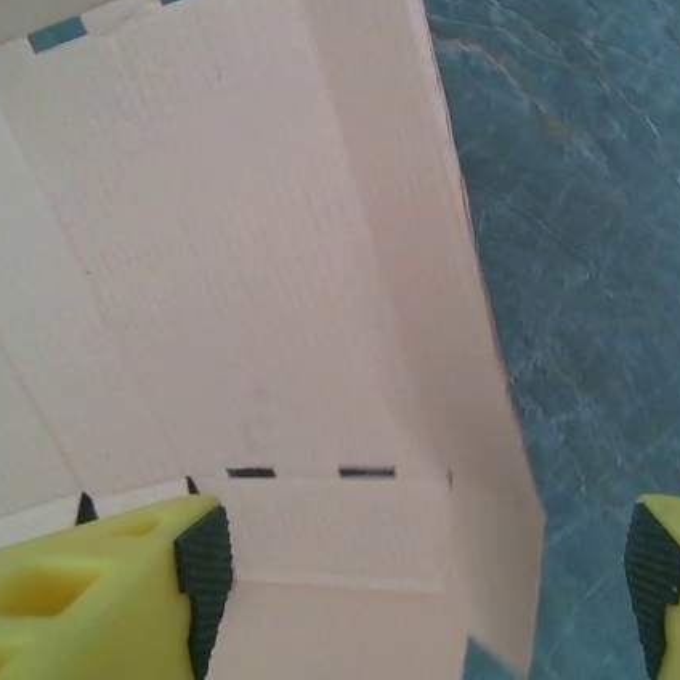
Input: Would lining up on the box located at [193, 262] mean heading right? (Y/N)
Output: N.
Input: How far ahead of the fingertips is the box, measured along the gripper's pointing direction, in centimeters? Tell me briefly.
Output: Around 10.0 centimeters forward.
